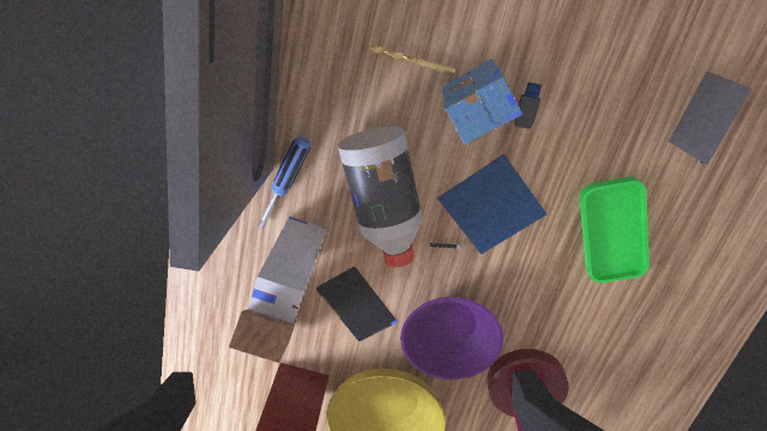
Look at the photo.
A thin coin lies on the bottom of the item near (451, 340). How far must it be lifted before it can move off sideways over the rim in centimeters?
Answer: 3
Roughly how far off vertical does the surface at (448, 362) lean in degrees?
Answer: 39
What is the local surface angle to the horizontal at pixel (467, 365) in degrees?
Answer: 55
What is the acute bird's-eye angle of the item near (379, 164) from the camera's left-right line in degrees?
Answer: 77
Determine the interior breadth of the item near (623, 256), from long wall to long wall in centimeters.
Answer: 5
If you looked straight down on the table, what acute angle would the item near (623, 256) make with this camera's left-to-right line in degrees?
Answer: 77
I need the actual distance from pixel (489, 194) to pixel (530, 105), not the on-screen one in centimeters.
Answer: 9
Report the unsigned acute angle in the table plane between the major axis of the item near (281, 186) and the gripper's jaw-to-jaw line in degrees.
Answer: 61
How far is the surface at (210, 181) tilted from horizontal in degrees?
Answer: 90
